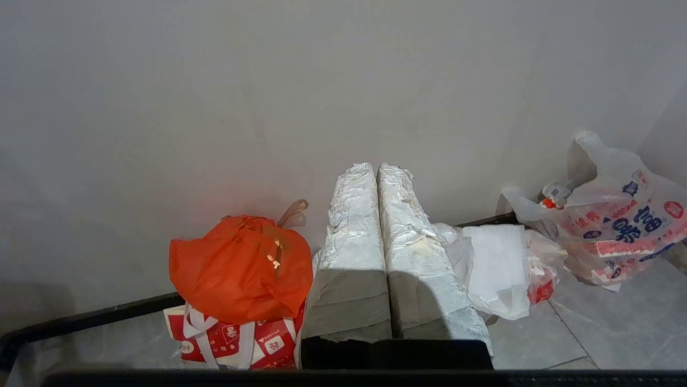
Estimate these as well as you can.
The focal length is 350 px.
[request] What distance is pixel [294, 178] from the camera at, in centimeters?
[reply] 69.3 centimeters.
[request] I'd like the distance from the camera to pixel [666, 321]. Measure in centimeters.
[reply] 77.3 centimeters.
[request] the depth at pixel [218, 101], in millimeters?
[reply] 549 millimeters.
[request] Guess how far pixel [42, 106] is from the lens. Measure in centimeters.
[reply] 49.0 centimeters.
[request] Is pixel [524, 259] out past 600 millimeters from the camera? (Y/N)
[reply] Y.
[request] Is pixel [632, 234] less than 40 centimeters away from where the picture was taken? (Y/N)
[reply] N.
